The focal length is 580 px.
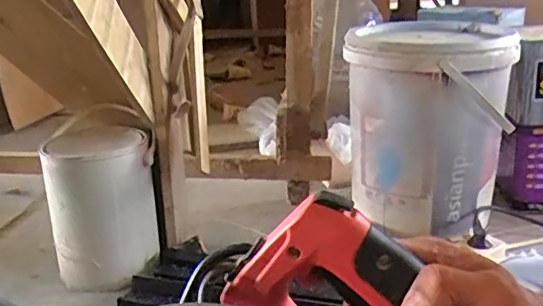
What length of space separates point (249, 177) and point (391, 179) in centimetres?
30.7

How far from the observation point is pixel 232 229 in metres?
1.058

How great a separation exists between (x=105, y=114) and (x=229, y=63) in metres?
1.420

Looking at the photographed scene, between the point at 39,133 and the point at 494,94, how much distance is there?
1.368 meters

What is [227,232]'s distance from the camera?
104.8 centimetres

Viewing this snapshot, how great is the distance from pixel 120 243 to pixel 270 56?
181.4 cm

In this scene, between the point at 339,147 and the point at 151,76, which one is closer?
the point at 151,76

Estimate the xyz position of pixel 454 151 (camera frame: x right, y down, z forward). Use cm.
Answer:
(30.6, -0.3, 97.6)

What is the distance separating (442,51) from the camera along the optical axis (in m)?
0.907

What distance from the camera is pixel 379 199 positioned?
1.047m

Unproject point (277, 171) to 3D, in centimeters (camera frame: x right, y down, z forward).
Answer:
(1.2, 3.6, 113.8)

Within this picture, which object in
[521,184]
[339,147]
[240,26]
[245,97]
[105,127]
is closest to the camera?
[105,127]

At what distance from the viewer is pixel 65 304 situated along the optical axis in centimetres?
93.3

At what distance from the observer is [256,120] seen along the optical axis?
155.3 cm

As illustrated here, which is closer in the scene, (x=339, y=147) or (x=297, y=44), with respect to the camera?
(x=297, y=44)

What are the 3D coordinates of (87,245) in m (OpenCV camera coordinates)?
(-0.284, 0.143, 0.892)

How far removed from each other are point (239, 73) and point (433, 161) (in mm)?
1552

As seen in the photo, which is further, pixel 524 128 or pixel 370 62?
pixel 524 128

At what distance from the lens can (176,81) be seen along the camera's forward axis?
2.983ft

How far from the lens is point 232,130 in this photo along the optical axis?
5.105 feet

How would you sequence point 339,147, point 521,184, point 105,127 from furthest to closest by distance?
point 339,147
point 521,184
point 105,127

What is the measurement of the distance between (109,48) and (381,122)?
0.474 m

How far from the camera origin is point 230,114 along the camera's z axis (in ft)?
5.665
